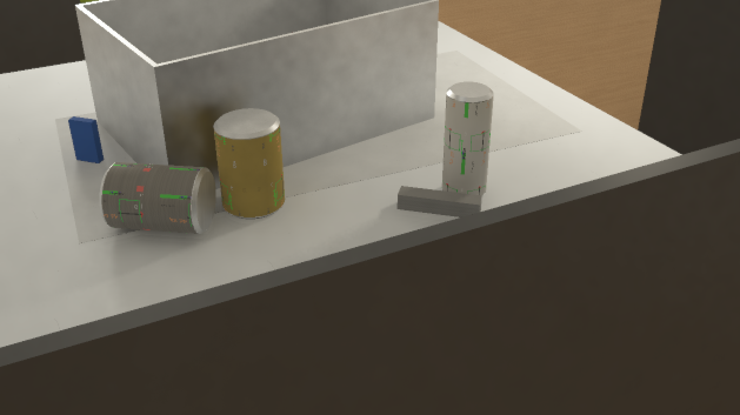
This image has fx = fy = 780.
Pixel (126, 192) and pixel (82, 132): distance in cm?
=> 20.8
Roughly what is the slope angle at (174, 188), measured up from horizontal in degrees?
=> 40
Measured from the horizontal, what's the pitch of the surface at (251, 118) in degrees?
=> 0
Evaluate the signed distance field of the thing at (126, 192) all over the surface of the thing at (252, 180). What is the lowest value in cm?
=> 0.7
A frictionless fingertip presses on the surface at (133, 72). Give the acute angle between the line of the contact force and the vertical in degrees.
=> 90
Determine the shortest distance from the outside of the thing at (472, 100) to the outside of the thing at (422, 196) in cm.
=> 1.1
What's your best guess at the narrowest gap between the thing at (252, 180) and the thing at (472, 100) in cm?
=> 19.0
